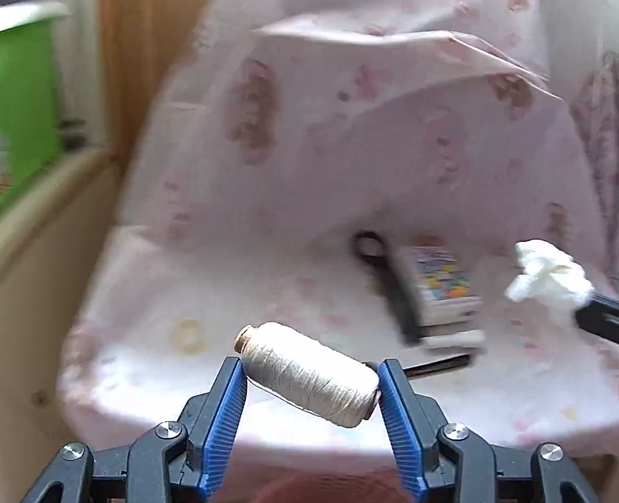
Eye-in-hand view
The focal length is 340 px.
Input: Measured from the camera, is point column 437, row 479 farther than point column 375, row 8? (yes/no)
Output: no
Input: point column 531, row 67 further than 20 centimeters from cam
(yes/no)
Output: yes
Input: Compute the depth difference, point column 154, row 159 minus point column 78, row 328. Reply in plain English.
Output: Around 12.5 centimeters, I think.
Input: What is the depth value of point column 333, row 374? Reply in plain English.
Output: 10.9 centimeters from the camera.
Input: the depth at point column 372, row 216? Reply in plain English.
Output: Roughly 32.6 centimeters from the viewpoint.
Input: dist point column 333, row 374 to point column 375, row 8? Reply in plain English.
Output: It's about 47.0 centimeters.
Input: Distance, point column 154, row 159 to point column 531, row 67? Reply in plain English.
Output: approx 48.4 centimeters
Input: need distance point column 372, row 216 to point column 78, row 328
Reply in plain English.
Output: roughly 28.1 centimeters
